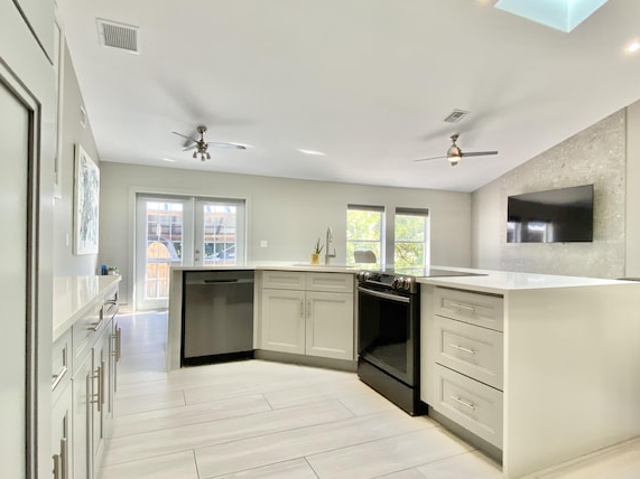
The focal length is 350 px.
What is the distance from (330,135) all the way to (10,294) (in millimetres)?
4704

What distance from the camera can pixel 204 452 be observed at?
177 cm

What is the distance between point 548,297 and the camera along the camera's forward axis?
5.38 ft

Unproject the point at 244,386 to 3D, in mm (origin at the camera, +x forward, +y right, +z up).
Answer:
(2618, -557, -1101)

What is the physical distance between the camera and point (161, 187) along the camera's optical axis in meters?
5.82

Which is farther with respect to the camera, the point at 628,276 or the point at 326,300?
the point at 628,276

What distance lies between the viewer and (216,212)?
6184 mm

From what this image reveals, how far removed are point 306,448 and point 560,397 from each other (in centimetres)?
128

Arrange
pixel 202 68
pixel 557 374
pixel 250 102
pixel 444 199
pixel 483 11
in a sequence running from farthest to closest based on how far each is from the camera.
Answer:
pixel 444 199
pixel 250 102
pixel 202 68
pixel 483 11
pixel 557 374

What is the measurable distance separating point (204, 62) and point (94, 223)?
2603 mm

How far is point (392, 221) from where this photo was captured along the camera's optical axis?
718 centimetres

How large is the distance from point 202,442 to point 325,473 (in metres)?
0.70

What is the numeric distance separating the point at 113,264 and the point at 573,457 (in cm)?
596

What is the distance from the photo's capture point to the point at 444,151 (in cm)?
549

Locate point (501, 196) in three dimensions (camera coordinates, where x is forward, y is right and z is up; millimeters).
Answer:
(6975, 3622, 854)

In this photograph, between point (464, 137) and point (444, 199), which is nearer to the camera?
point (464, 137)

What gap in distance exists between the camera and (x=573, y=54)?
137 inches

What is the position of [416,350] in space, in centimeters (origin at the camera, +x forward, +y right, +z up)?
(217, 60, -70)

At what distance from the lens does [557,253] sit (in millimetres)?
6001

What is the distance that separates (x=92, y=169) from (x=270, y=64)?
8.61ft

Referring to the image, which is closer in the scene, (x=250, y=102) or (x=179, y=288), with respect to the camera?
(x=179, y=288)

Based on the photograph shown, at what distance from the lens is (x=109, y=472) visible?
1.60 meters

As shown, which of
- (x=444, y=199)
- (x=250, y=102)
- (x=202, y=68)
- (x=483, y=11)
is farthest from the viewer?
(x=444, y=199)
